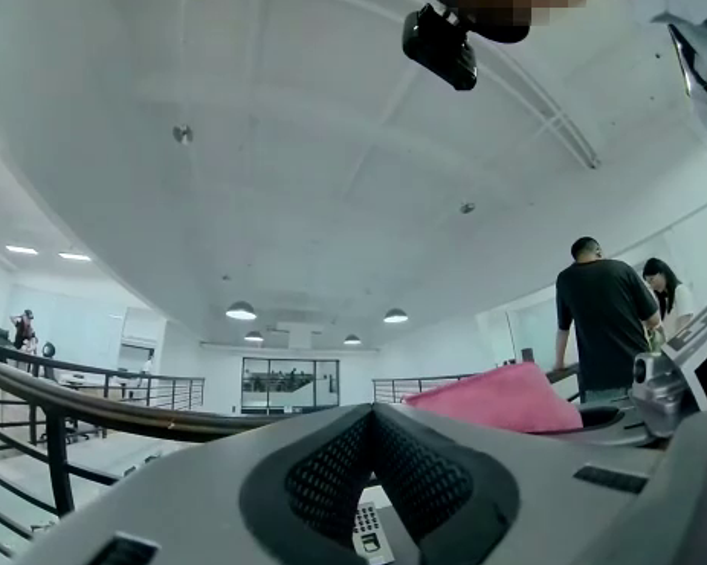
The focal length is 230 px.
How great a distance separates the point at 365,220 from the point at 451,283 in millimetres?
2216

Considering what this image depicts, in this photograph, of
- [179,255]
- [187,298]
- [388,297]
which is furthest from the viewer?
[388,297]

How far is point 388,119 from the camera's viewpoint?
7.171ft

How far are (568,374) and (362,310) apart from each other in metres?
5.895

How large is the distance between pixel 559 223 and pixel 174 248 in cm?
626.7

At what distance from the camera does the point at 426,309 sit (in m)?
5.114

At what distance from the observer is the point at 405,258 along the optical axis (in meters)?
4.669

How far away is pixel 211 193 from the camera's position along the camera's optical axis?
117.09 inches

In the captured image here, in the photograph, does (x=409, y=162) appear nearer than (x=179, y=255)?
Yes

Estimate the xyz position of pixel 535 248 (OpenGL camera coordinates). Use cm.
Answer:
(279.2, 55.2, -292.5)

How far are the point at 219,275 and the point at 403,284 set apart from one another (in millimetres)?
4345

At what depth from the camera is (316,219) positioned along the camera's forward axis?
366.1 centimetres

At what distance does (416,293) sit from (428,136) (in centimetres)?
376.3

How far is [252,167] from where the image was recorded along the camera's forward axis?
271.2 centimetres

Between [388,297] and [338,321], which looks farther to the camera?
[338,321]

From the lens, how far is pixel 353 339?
6655 millimetres

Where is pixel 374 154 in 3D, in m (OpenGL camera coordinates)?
(0.240, 1.564, -2.608)

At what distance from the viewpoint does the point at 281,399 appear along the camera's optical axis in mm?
6440

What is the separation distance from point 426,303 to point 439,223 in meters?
2.065

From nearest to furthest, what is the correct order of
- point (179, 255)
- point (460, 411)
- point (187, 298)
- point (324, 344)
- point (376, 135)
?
point (460, 411), point (376, 135), point (179, 255), point (187, 298), point (324, 344)

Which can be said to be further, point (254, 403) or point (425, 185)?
point (254, 403)

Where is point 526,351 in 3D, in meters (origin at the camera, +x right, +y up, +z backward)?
(2.762, -1.127, -3.033)

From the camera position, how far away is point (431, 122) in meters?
2.176
